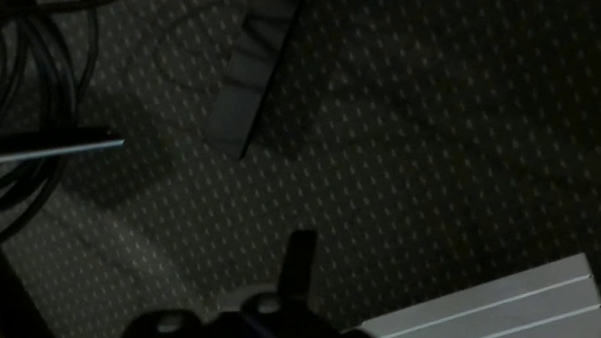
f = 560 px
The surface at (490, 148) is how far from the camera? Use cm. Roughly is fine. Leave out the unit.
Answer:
78
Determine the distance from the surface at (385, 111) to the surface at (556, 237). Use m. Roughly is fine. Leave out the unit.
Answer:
0.31
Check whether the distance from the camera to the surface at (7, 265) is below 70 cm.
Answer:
nope
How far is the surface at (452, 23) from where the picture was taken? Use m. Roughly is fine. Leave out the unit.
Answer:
0.77
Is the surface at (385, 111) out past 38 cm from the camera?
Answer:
yep
